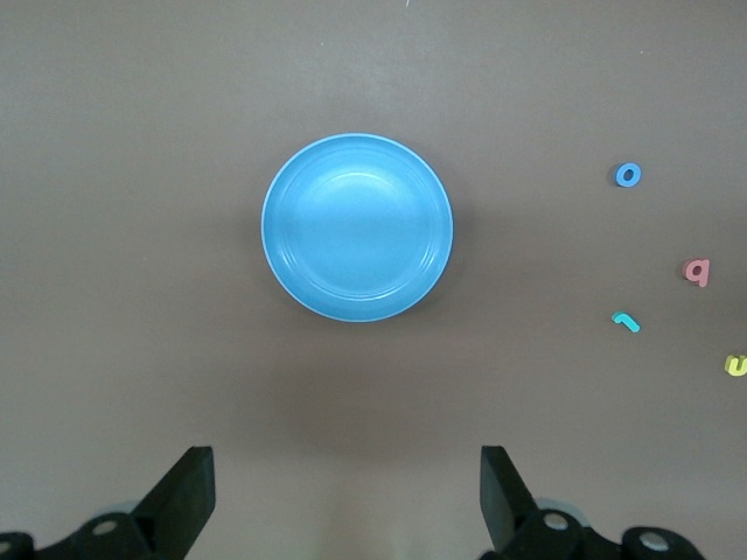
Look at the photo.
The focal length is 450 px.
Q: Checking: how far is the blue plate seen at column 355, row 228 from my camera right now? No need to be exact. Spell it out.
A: Forty-nine centimetres
